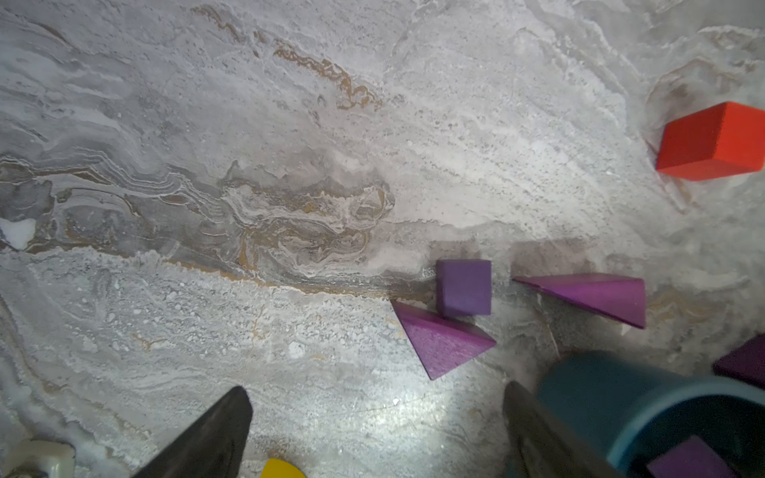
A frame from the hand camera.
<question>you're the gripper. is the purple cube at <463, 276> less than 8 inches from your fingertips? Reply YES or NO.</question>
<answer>YES.</answer>
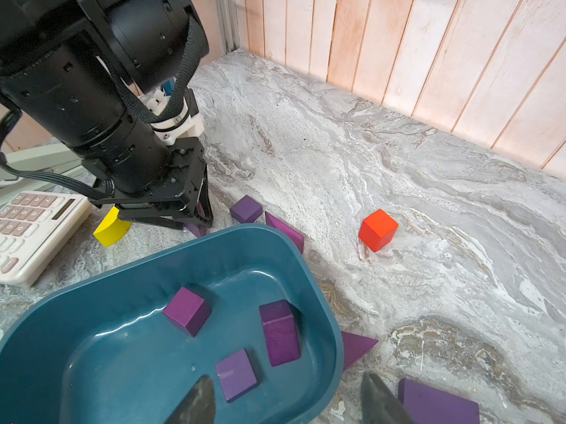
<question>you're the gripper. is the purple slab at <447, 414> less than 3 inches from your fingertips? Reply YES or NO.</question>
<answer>NO.</answer>
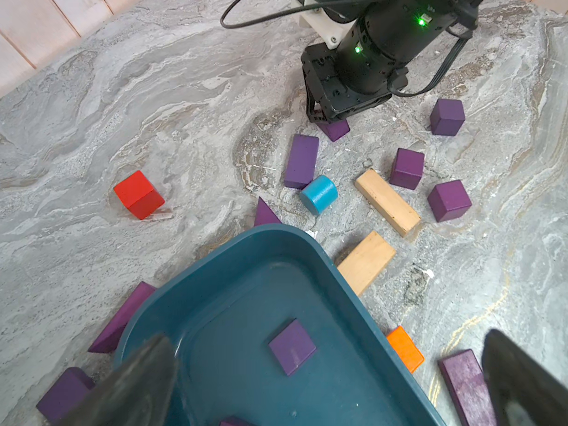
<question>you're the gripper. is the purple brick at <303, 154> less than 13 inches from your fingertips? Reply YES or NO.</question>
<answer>YES.</answer>
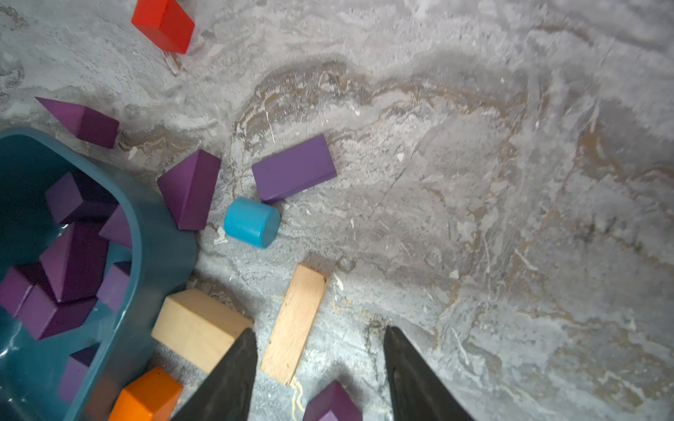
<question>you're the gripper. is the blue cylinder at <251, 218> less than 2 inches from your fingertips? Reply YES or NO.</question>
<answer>NO.</answer>
